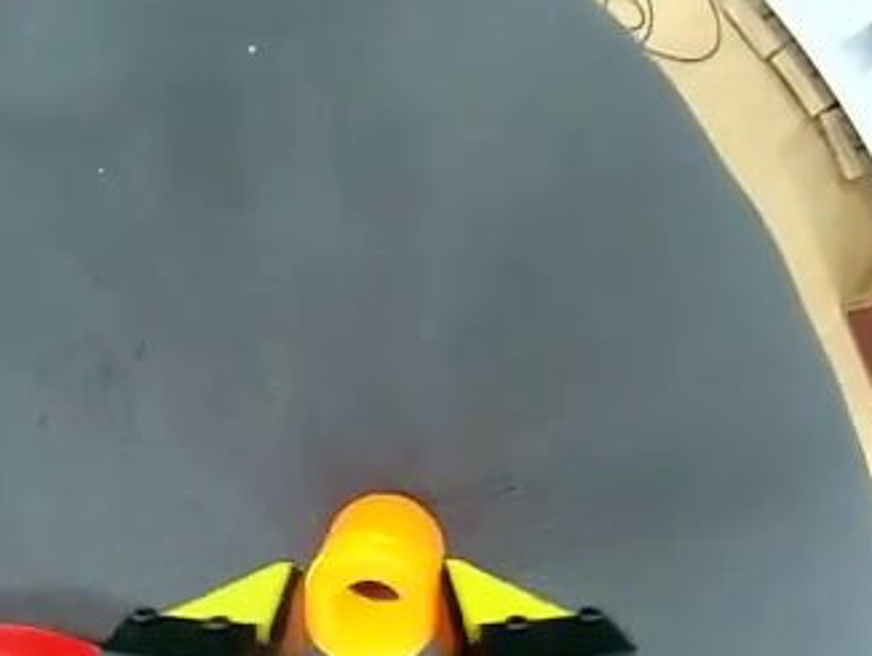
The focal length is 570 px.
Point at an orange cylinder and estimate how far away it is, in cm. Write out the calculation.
Position in the image: (375, 577)
Opposite edges: (306, 582), (440, 582)
Size in pixels = 440 − 306 = 134 px
Physical size ≈ 2.6 cm
Distance from the camera = focal length × physical size ÷ size in pixels = 570 × 2.6 ÷ 134 = 11.1 cm
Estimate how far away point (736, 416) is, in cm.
16.0
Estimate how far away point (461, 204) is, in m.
0.159
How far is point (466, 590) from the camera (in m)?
0.097
